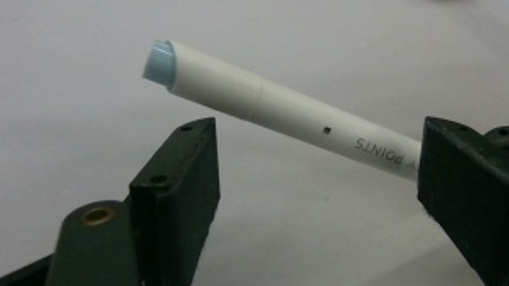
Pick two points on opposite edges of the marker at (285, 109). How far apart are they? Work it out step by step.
Physical size ≈ 1.2 cm
Endpoints: (276, 132), (293, 91)
Size in the image = √((293 - 276)² + (132 - 91)²) = 44 px
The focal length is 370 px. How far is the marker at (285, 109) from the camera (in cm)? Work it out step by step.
Distance from the camera = focal length · physical size / size in the image = 370 · 1.2 / 44 = 10.1 cm
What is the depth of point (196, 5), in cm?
23.2
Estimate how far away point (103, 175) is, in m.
0.143
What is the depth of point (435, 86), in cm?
26.5
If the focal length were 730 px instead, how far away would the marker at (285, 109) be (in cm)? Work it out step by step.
Distance from the camera = focal length · physical size / size in the image = 730 · 1.2 / 44 = 19.9 cm
